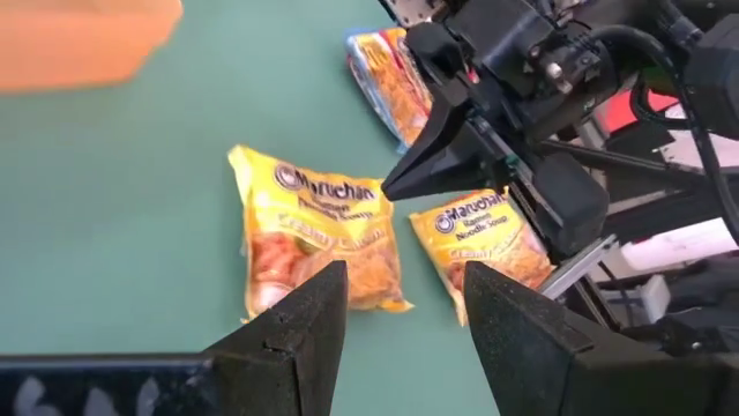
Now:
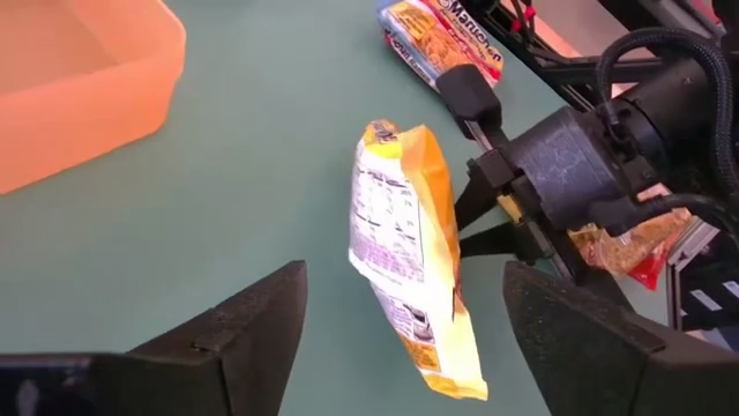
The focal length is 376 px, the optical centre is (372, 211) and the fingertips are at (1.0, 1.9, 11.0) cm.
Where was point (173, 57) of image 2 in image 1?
[163, 24]
